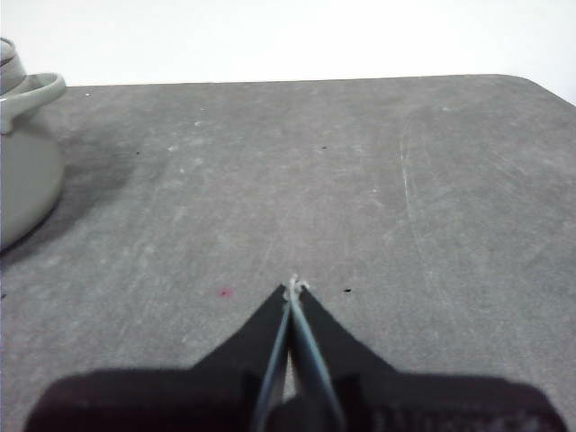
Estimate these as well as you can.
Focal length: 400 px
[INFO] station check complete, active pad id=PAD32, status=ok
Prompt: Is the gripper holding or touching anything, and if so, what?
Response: No, the gripper doesn't appear to be holding anything.

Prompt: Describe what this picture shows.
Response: A robot gripper points over a mostly bare, mottled grey tabletop, with part of a rounded grey-green object with a protruding handle at the left edge.

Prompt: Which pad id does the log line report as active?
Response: The active pad id is PAD32.

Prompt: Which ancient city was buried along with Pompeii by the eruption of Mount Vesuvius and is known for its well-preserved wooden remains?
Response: Herculaneum

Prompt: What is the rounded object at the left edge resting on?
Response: It is resting on the grey tabletop.

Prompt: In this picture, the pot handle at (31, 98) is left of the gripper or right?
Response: Left, that's it.

